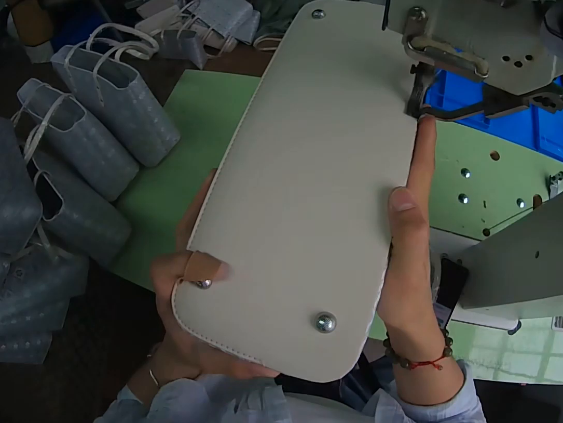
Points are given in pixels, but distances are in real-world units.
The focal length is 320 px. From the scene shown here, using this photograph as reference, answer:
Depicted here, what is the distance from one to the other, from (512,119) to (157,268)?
2.998 feet

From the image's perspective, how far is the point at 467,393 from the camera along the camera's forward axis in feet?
0.870

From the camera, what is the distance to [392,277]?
17.6cm

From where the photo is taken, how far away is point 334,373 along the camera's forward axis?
160 millimetres

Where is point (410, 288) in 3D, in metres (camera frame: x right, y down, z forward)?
(0.076, 0.046, 0.175)

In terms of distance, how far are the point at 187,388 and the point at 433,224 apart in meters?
0.572

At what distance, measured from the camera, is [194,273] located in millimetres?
183

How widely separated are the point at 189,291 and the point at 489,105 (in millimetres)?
221

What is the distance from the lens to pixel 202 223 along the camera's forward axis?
0.204 metres

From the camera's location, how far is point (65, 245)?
1.906 feet

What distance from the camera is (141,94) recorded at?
54.8 centimetres

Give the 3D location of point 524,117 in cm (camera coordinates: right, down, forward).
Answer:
(67.6, -27.2, 68.2)

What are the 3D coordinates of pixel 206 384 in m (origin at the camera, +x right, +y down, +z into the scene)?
(-0.087, 0.185, 0.303)

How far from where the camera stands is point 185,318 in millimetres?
187

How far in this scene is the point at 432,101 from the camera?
0.697ft
